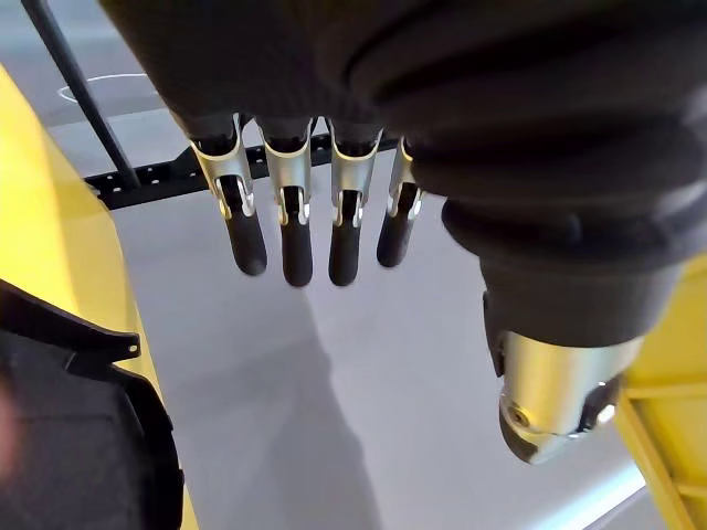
How far off is the housing seen at <77, 436> from whoever took this picture? (Unit: m) 0.169 m
Tell me how far it is between the housing seen at <77, 436> and the point at <248, 261>. (Unit: m) 0.125 m
Figure out whether the point at <236, 231> or the point at <324, 358> is nearer the camera. The point at <236, 231>
If I'm looking through this camera, how far away is the point at <248, 261>? (Unit: m) 0.163 m
Depth estimate for the point at <483, 115>, please. (Unit: m) 0.056 m
